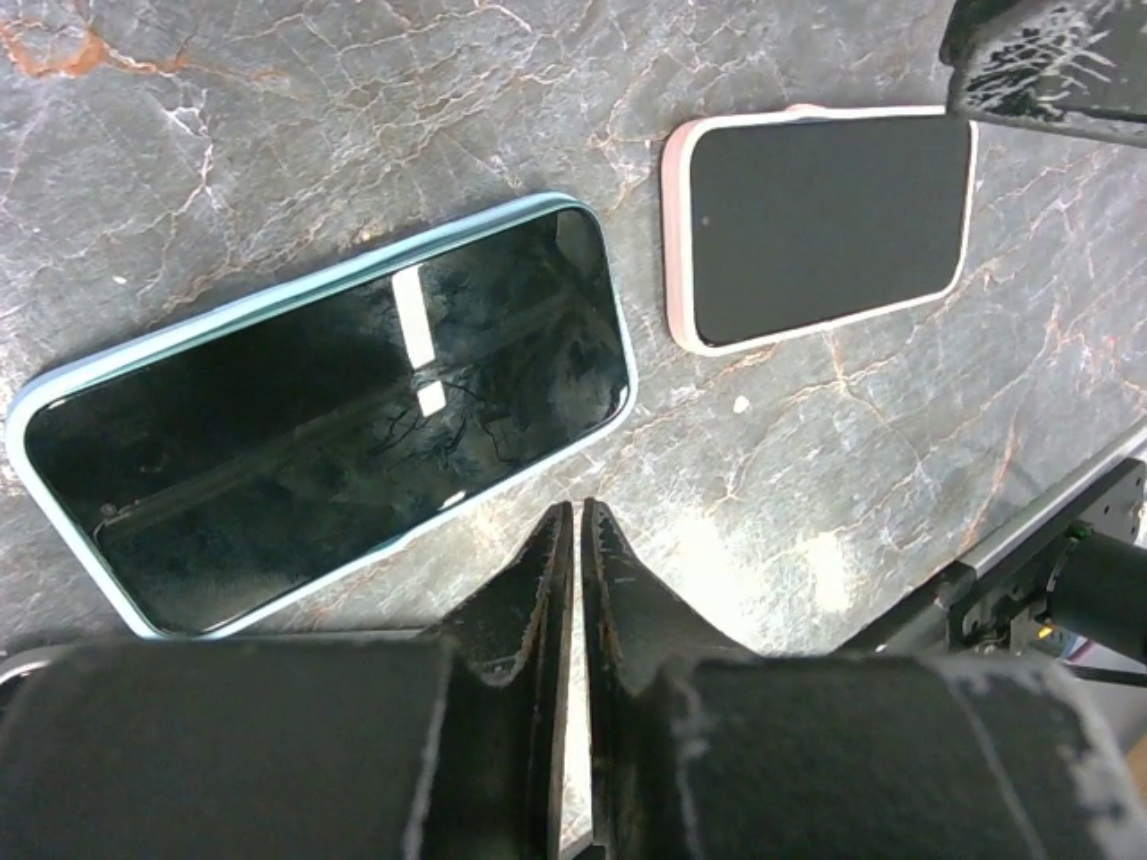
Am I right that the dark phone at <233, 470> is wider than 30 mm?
yes
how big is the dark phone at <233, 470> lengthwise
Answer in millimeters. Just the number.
146
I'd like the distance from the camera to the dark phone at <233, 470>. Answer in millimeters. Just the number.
170
